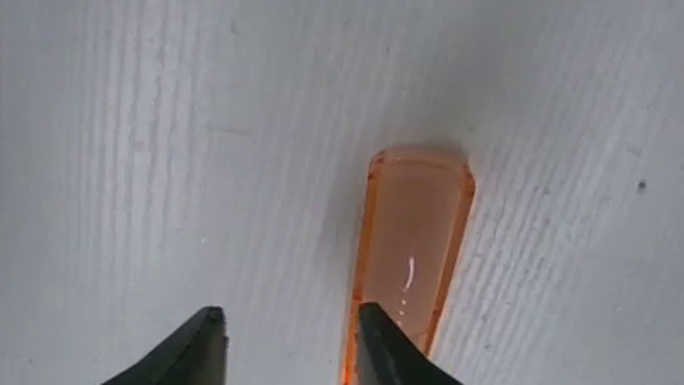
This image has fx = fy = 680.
The lateral correction needed for the orange marker is to the right.
Along the gripper's pointing direction, the orange marker lies ahead of the fingertips by 2.9 cm.
